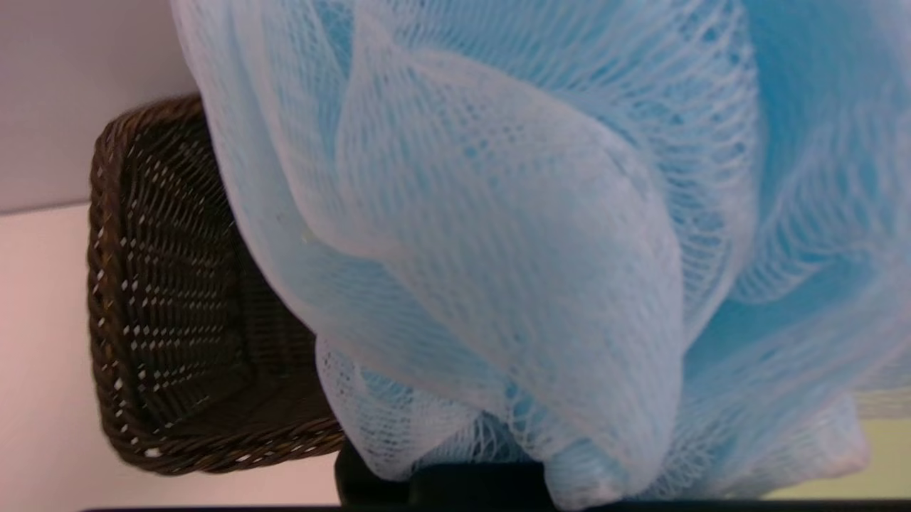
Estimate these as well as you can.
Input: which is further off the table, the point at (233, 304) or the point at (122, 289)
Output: point at (122, 289)
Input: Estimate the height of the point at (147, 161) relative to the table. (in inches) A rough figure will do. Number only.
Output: 4
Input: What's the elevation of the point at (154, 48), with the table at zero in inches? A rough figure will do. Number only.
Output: 6
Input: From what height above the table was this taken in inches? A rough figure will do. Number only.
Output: 13
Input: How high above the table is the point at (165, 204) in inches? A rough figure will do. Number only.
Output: 3
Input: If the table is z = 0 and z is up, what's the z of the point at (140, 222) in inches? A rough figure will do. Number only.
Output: 4
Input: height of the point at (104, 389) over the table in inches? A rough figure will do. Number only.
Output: 4
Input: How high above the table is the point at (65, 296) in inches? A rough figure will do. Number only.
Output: 0
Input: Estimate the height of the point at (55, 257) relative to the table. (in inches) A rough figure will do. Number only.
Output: 0
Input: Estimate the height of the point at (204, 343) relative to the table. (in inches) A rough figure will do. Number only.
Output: 2
